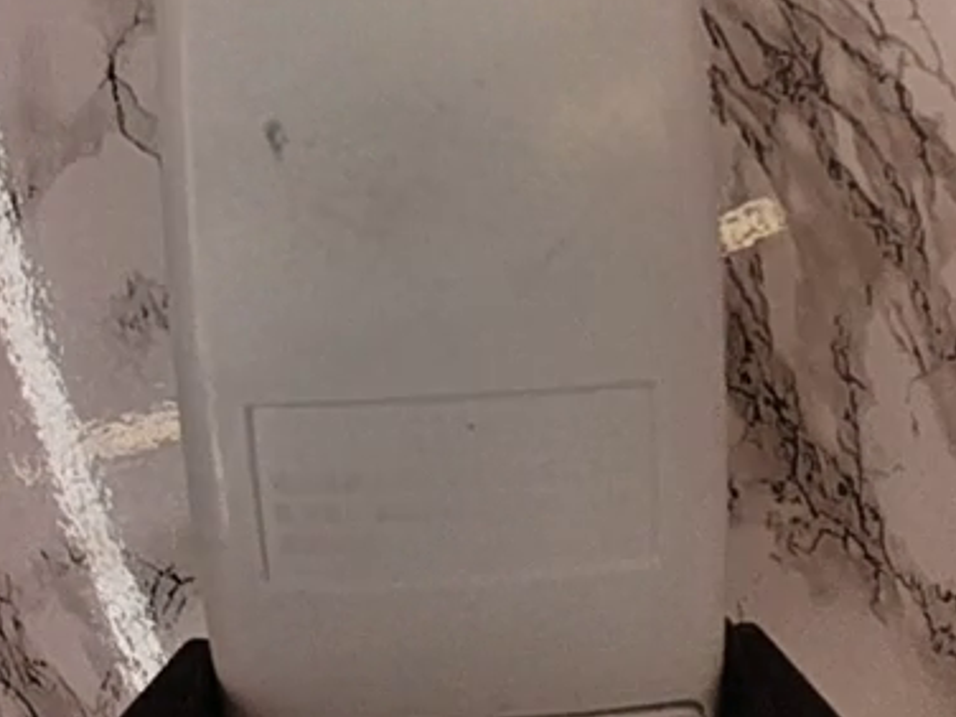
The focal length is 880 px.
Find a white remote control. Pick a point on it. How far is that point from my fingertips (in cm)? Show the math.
Where the fingertips would meet: at (472, 676), depth ~ 9.4 cm
White remote control: at (436, 219), depth ~ 7.8 cm
Ahead = object depth - fingertip depth = 7.8 - 9.4 = -1.6 cm
Right of the fingertips ~ -0.4 cm
Down from the fingertips ~ -5.3 cm
Total distance = sqrt(ahead**2 + right**2 + down**2) = sqrt((-1.6)**2 + (-0.4)**2 + (-5.3)**2) = 5.6 cm
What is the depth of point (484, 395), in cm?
7.8
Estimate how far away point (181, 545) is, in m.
0.169
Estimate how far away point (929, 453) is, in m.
0.182
